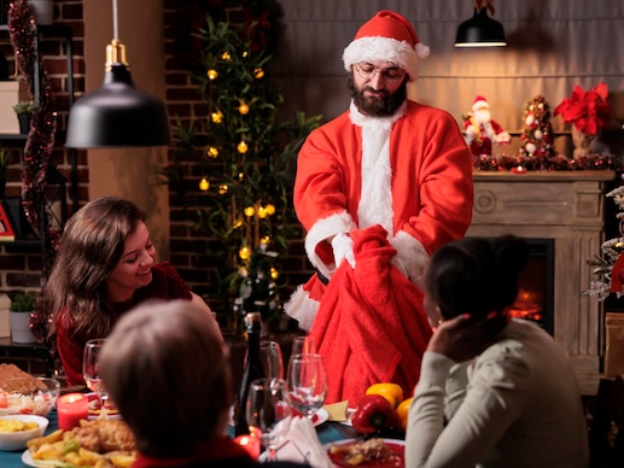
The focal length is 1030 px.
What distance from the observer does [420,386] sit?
1889 millimetres

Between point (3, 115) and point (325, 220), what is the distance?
152cm

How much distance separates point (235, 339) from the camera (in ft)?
17.1

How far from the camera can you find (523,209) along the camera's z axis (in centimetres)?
512

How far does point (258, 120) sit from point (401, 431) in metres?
3.22

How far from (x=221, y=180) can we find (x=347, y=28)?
1.07 metres

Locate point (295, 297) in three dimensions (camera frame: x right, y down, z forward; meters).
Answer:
(-0.06, 0.23, 3.73)

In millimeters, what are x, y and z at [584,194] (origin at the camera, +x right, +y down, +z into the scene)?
(1331, -192, 5049)

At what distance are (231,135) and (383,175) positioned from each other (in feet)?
5.46

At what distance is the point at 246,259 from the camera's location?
5.18 m

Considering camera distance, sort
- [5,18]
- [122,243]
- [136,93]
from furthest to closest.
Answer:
1. [5,18]
2. [122,243]
3. [136,93]

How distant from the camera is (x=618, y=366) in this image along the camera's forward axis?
4.29 m

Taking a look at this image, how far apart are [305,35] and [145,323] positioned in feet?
14.4

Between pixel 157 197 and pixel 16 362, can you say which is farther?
pixel 157 197

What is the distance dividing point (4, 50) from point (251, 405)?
3019 millimetres

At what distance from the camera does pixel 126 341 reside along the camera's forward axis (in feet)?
4.27

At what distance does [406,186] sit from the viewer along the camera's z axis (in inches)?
143

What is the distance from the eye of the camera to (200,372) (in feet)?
4.25

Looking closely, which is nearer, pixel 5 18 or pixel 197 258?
pixel 5 18

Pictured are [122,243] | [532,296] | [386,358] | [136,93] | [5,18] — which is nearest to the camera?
[136,93]

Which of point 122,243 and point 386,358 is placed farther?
point 386,358

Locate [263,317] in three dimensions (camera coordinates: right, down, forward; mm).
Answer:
(-240, 417, 5125)

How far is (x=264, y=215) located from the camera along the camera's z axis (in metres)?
5.12
